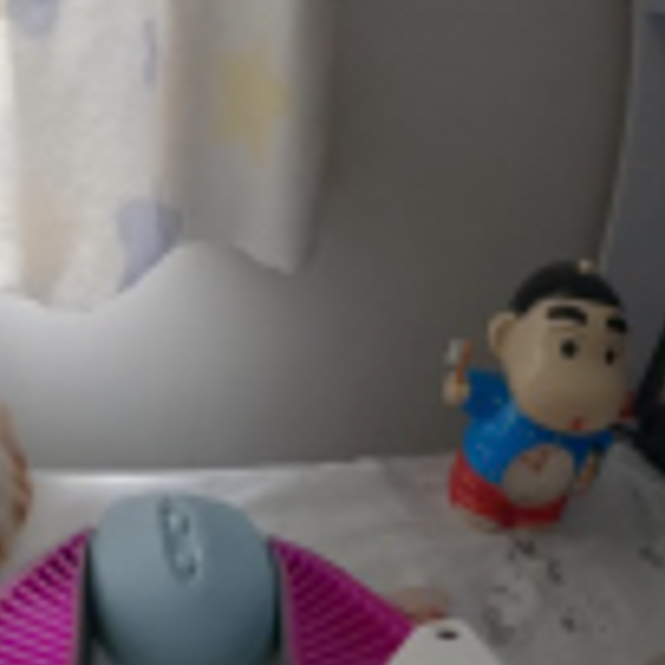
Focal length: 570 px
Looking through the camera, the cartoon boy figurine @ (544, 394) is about 39.5 cm away.
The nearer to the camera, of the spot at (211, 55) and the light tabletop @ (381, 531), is the light tabletop @ (381, 531).
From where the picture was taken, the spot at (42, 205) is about 42.4 cm away.
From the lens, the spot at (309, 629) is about 10.4 cm away.
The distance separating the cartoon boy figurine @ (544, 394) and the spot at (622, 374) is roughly 6.7 cm.
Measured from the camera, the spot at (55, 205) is 41.9 cm away.
